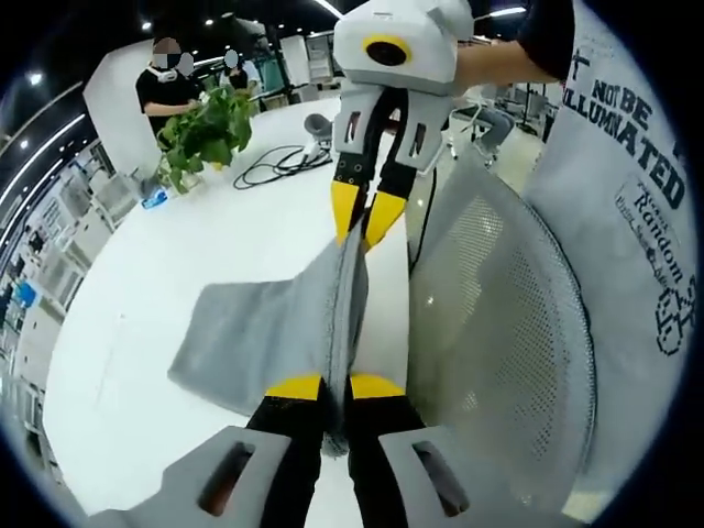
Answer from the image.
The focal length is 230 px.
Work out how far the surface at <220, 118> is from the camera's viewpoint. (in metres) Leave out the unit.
0.486
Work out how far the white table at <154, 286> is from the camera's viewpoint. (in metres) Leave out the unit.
0.392
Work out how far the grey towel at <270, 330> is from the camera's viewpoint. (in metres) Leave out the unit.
0.296
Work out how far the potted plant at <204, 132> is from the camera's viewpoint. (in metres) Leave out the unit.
0.485
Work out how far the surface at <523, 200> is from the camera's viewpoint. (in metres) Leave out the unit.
0.174
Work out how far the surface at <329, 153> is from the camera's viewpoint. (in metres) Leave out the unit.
0.613
